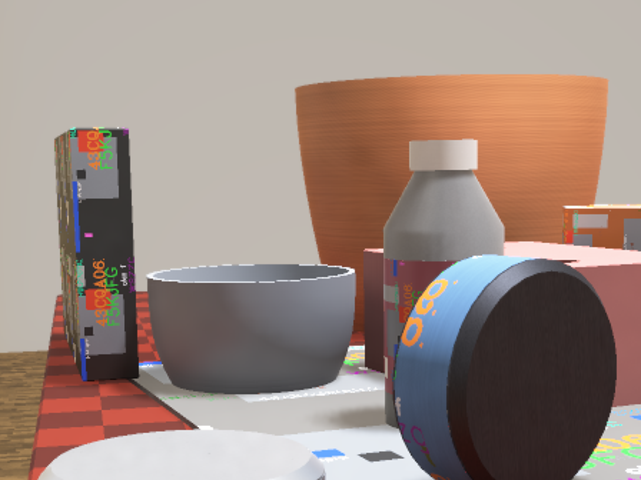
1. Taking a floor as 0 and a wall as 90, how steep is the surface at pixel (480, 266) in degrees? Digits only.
18
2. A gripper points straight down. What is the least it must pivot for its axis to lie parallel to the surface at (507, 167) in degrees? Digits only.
7
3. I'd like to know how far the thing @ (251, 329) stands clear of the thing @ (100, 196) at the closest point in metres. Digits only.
0.009
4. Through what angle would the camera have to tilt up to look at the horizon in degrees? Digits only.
4
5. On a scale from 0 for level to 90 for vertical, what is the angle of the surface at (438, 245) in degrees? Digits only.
90
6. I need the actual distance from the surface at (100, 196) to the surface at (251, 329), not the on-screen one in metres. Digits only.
0.123
